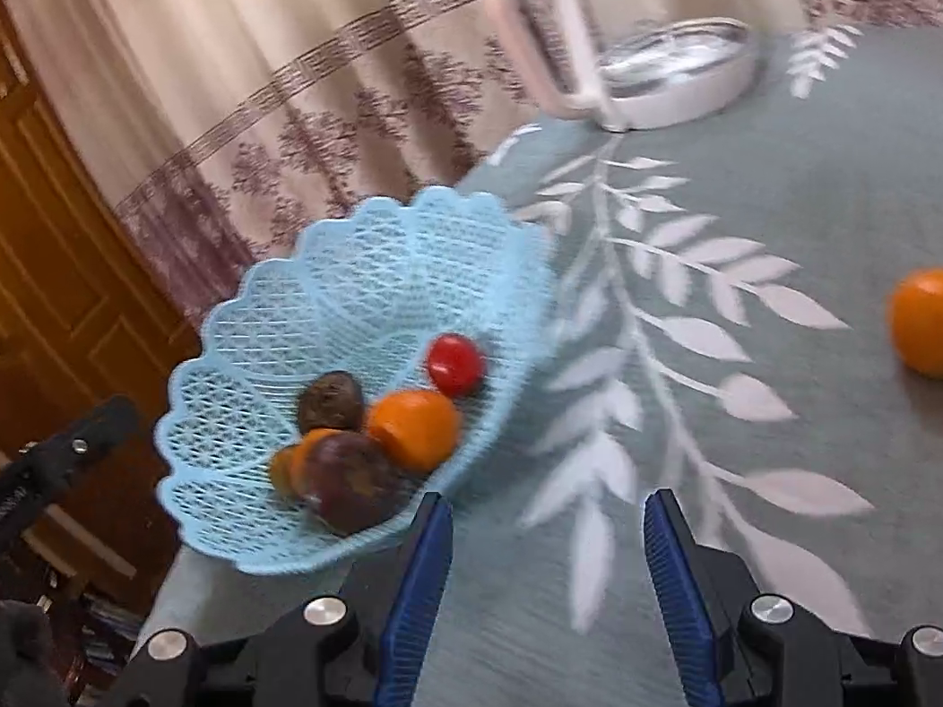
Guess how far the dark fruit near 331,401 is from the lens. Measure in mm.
248 millimeters
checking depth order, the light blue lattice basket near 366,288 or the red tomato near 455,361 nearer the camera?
The red tomato
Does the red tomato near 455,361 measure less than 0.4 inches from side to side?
No
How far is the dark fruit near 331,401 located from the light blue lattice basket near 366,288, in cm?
8.8 centimeters
